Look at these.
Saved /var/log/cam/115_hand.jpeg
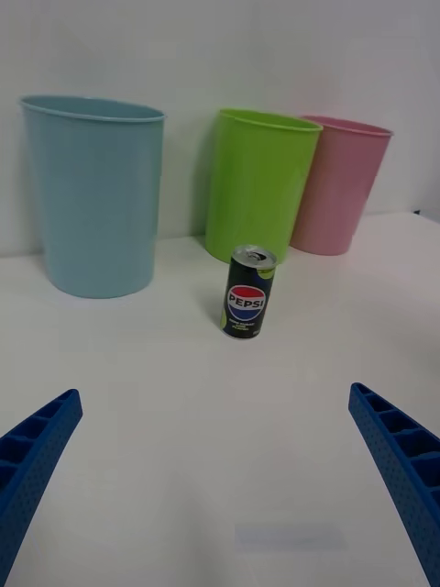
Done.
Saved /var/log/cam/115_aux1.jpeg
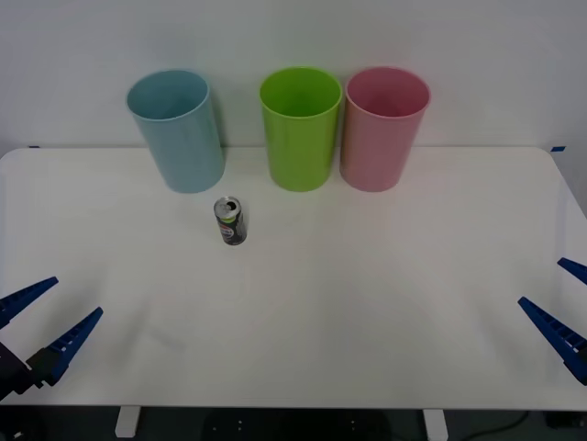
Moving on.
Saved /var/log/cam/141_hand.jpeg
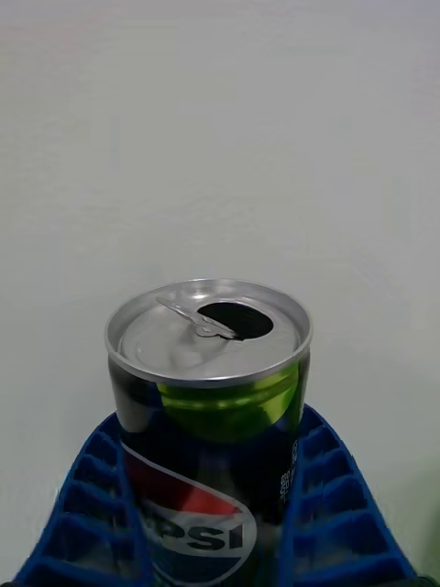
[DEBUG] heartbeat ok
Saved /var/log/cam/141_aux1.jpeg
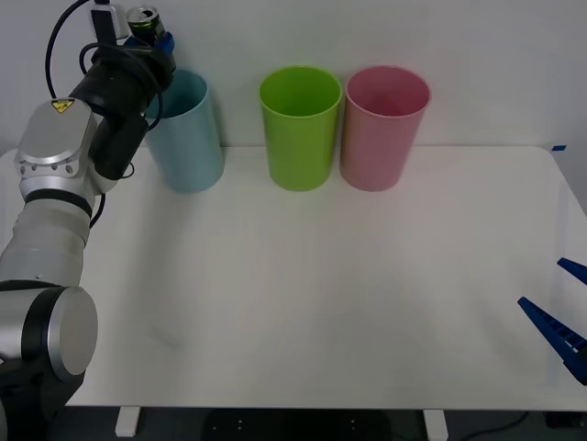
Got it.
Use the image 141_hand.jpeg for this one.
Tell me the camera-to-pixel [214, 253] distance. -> 0.181 meters.
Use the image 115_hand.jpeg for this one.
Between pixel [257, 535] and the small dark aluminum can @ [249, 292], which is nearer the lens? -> Pixel [257, 535].
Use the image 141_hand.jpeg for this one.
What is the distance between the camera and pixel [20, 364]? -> 0.189 meters.
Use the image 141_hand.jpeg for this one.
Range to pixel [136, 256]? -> 0.177 meters.
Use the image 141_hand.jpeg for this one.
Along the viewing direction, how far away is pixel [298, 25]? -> 0.156 meters.
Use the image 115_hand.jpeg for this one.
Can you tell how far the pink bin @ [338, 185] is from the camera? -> 0.618 meters.
